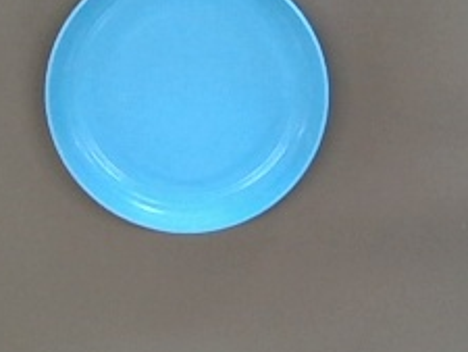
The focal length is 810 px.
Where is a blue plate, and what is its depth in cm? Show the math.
Position in the image: (188, 76)
Edge pixels: (46, 94), (327, 94)
Apparent size = 327 − 46 = 281 px
Physical size ≈ 20.1 cm
Distance from the camera = focal length × physical size ÷ apparent size = 810 × 20.1 ÷ 281 = 57.9 cm
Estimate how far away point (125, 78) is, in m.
0.581
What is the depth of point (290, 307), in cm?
63.8
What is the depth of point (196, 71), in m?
0.582
